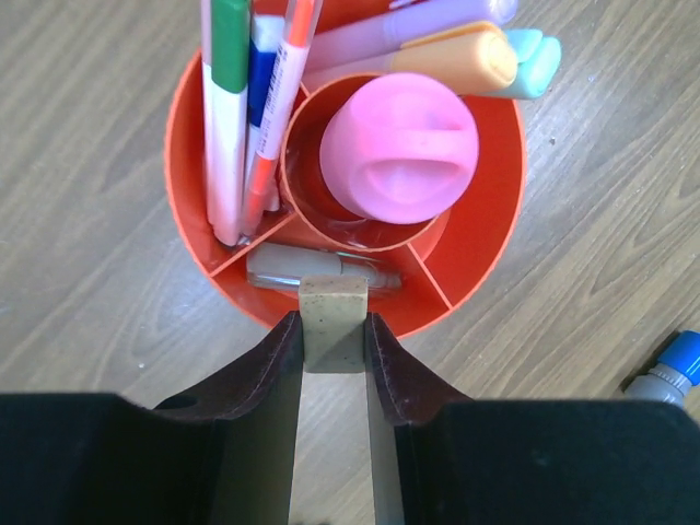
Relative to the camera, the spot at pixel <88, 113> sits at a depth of 24.2 centimetres.
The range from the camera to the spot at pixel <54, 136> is 24.2 centimetres.
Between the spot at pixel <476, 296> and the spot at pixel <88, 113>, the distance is 26.4 centimetres.
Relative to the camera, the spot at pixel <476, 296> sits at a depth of 29.1 centimetres.
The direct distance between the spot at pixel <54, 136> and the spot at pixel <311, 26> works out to 19.1 centimetres.
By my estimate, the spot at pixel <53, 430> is 3.2 centimetres from the camera.
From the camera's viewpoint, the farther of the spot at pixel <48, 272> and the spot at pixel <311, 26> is the spot at pixel <48, 272>.
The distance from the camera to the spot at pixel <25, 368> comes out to 26.3 centimetres.
